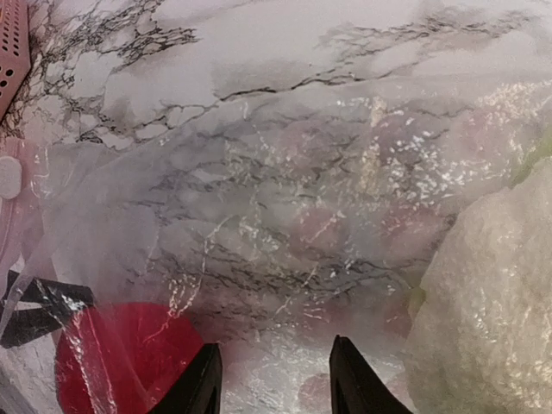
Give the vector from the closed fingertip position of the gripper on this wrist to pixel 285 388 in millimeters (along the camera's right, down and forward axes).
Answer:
(5, 40, 35)

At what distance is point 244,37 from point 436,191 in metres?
0.12

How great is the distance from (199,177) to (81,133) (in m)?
0.11

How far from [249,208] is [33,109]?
248 mm

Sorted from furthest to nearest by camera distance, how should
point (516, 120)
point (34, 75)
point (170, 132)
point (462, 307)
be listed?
point (34, 75), point (170, 132), point (516, 120), point (462, 307)

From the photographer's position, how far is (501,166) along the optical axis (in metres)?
0.10

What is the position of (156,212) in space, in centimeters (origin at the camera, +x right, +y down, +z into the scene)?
(-6.2, 0.4, 15.5)

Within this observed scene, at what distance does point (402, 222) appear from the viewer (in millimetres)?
117

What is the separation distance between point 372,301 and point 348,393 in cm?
5.3

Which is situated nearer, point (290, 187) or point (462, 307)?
point (462, 307)

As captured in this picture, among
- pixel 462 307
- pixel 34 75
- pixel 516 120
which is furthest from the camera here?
pixel 34 75

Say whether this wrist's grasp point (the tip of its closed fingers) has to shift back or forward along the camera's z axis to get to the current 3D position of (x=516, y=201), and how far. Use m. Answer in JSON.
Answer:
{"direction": "back", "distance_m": 0.026}

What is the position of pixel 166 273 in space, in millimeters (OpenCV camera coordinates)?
(-56, 37, 152)

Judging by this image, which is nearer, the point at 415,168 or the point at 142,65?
the point at 415,168

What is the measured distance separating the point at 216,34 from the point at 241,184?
9.0 cm

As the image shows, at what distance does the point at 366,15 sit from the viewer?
0.12 meters

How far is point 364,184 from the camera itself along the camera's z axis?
123mm

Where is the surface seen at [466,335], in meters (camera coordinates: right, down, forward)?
(0.053, 0.035, 0.063)

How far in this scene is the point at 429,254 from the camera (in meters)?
0.11

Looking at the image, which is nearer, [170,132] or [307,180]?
[307,180]

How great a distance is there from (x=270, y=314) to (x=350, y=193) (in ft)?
0.22

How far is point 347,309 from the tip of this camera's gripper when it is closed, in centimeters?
4.3

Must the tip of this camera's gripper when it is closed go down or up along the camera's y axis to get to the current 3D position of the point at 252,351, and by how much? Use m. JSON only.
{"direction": "down", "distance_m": 0.021}

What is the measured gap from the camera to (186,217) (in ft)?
0.49

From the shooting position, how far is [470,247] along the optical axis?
2.90 inches

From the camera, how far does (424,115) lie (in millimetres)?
115

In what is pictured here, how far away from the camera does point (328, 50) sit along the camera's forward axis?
13.0 cm
